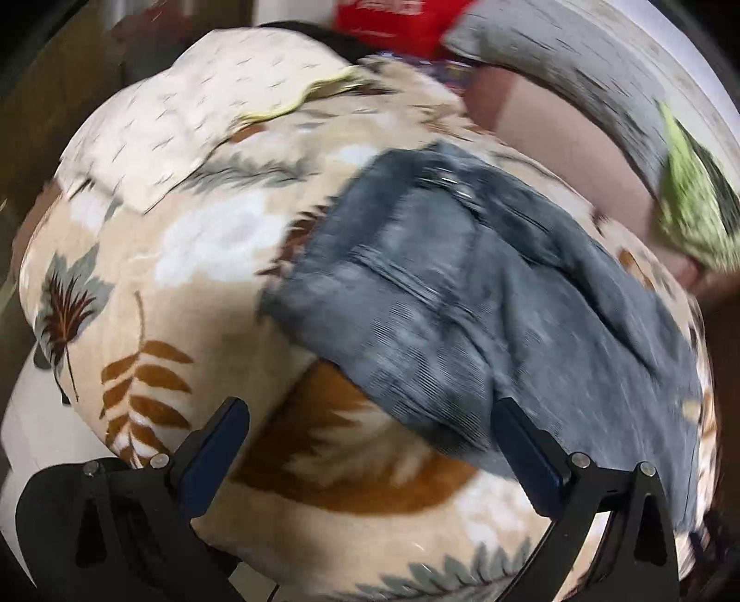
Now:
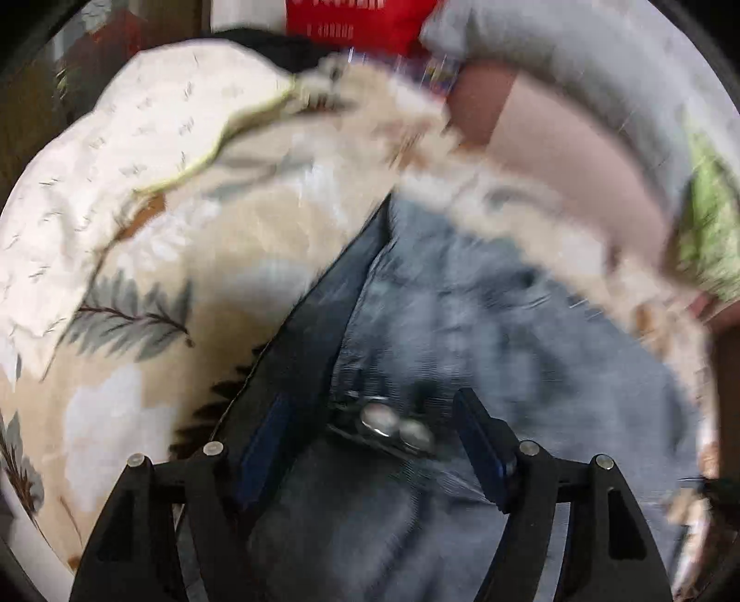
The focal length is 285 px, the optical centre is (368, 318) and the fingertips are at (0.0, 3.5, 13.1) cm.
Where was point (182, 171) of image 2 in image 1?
[274, 111]
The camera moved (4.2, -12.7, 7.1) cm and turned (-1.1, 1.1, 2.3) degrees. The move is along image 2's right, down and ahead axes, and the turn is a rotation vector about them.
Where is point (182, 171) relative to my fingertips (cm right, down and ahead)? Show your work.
Match in image 1: (274, 111)
Lens distortion: too large to triangulate
Estimated depth ~ 20.6 cm
Right of the camera ~ -18.1 cm
Down from the camera ~ -14.3 cm
Offset = (right, down, depth) - fingertips = (-18.1, -14.3, 20.6) - (0.0, 3.5, 13.1) = (-18.1, -17.8, 7.5) cm
If I closed now, would that point be between the fingertips? no
